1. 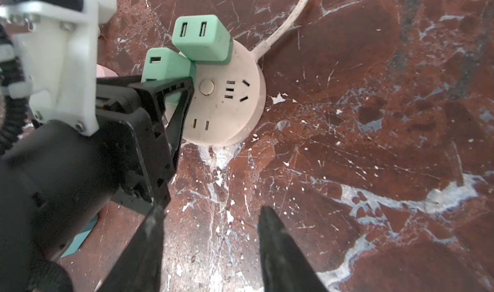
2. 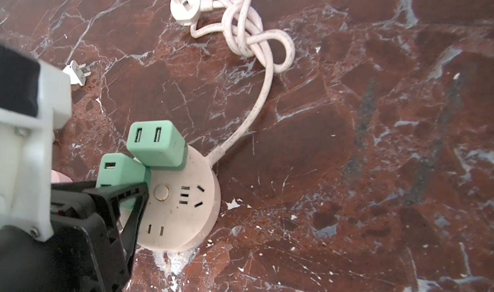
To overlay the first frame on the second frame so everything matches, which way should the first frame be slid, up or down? down
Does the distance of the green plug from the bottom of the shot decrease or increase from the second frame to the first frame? increase
